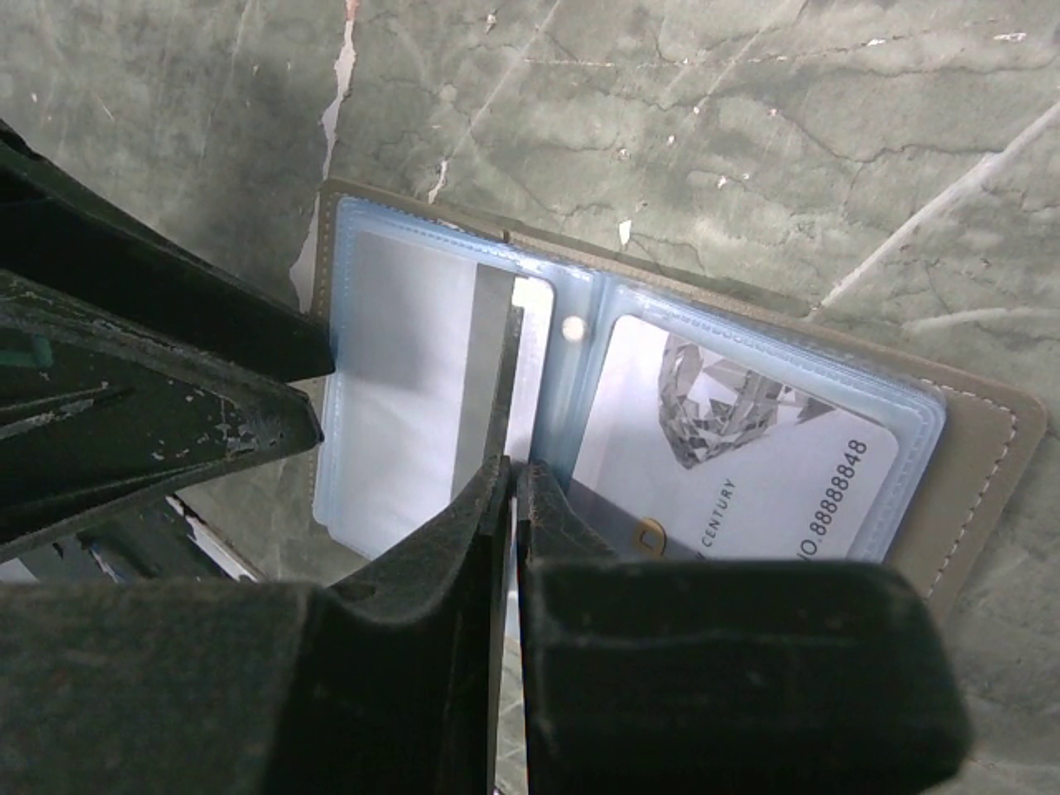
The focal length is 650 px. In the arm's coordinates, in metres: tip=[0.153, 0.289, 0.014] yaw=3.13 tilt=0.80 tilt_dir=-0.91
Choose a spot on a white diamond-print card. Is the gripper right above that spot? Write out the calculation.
White diamond-print card: at (729, 448)
Going straight down, the gripper lands at: (542, 458)
Offset right in the image ~ 0.046 m
Offset up in the image ~ 0.015 m
Image right, in the arm's axes = (cos(yaw), sin(yaw)) = (cos(3.13), sin(3.13)) = (-1.000, 0.012)
Image up, in the arm's axes = (-sin(yaw), cos(yaw)) = (-0.012, -1.000)
Move = offset right * image right + offset up * image up = 0.046 * (-1.000, 0.012) + 0.015 * (-0.012, -1.000) = (-0.046, -0.014) m
Target = tip + move = (0.153, 0.289) + (-0.046, -0.014) = (0.107, 0.275) m
Length of the move = sqrt((-0.046)**2 + (-0.014)**2) = 0.048 m
Lined up (within 0.02 m)? 0.048 >= 0.02, so no
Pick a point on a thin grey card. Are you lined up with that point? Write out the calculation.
Thin grey card: at (496, 373)
Going straight down, the gripper lands at: (542, 458)
Offset right in the image ~ -0.008 m
Offset up in the image ~ 0.021 m
Image right, in the arm's axes = (cos(yaw), sin(yaw)) = (cos(3.13), sin(3.13)) = (-1.000, 0.012)
Image up, in the arm's axes = (-sin(yaw), cos(yaw)) = (-0.012, -1.000)
Move = offset right * image right + offset up * image up = -0.008 * (-1.000, 0.012) + 0.021 * (-0.012, -1.000) = (0.008, -0.021) m
Target = tip + move = (0.153, 0.289) + (0.008, -0.021) = (0.161, 0.268) m
Length of the move = sqrt(0.008**2 + (-0.021)**2) = 0.022 m
Lined up (within 0.02 m)? 0.022 >= 0.02, so no
